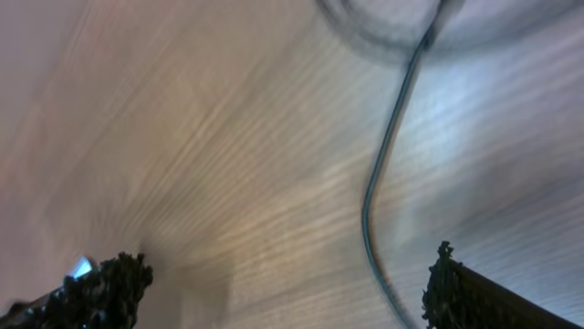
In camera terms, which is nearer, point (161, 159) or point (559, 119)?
point (559, 119)

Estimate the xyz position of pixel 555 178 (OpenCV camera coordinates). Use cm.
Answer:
(15.3, 0.9, 16.9)

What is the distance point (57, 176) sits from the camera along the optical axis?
484 mm

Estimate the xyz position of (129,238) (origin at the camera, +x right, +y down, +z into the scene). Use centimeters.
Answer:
(-21.2, 9.9, 38.9)

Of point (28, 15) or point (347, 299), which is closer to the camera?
point (347, 299)

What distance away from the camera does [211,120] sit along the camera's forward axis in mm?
300

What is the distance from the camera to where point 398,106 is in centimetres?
20.8

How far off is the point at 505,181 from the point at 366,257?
10.6 centimetres

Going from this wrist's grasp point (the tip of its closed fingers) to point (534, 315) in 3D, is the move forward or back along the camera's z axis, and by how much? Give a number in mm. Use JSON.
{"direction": "back", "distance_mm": 36}

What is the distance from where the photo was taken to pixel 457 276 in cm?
8.1

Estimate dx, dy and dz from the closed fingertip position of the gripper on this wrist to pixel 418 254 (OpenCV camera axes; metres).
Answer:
(0.091, 0.030, 0.114)

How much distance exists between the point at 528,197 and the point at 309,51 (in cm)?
18.0

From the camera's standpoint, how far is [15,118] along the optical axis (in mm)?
531

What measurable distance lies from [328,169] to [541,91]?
141 millimetres

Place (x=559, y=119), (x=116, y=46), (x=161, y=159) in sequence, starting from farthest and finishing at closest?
(x=116, y=46) > (x=161, y=159) > (x=559, y=119)

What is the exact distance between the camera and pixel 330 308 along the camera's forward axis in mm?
245

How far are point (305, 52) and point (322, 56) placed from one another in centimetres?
1.6

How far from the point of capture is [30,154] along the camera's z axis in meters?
0.534

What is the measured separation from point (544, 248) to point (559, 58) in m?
0.109

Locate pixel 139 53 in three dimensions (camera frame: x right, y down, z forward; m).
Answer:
(-0.181, -0.132, 0.355)

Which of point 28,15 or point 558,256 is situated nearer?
point 558,256

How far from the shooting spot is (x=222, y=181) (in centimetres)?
29.8

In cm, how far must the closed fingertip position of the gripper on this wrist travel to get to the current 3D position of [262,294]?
20.8

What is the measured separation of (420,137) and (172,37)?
27.5cm

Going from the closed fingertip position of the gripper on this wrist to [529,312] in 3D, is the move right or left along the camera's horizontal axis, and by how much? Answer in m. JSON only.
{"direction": "right", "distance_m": 0.049}

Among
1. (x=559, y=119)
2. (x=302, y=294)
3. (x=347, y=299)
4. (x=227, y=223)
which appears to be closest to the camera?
(x=559, y=119)

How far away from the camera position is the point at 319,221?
0.246 m
